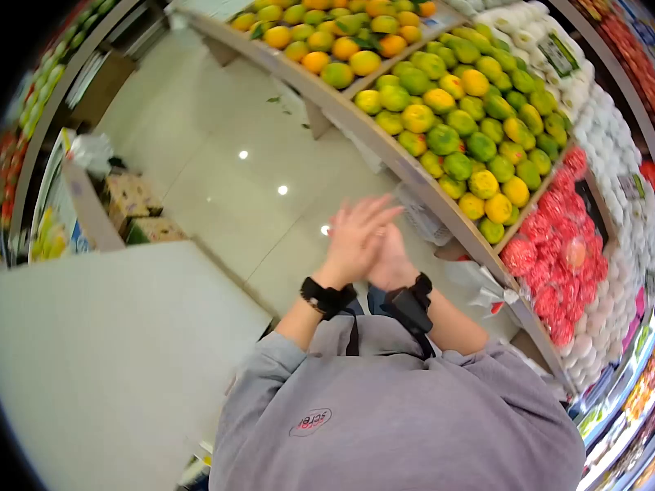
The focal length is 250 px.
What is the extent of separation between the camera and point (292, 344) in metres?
0.346

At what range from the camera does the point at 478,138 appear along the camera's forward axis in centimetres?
49.6

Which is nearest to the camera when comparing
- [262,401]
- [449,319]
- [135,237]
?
[262,401]

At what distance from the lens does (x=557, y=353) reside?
0.572m

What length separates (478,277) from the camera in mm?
711

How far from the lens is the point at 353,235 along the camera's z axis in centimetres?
37.0

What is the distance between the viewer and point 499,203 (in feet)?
1.695

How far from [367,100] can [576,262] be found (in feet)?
2.514

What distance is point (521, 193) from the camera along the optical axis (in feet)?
1.652

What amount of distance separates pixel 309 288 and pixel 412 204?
0.841 metres

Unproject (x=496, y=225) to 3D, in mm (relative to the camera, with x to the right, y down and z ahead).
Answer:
(440, -60, 554)

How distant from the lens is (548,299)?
1.727ft

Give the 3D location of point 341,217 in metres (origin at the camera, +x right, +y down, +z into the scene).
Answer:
(0.022, -0.045, 0.405)

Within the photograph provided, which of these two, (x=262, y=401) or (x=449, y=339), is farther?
(x=449, y=339)

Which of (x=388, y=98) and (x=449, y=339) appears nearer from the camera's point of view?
(x=449, y=339)

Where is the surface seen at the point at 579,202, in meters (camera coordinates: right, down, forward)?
(0.805, -0.167, 0.496)

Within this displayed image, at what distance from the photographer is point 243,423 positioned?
0.218 m

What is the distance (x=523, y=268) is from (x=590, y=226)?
0.387 m

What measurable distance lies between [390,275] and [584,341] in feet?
3.255

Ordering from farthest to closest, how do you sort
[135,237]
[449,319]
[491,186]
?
[135,237] > [491,186] > [449,319]

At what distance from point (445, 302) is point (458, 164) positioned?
364 mm

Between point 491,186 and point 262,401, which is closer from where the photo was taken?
point 262,401

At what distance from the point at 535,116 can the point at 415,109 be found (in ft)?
1.217
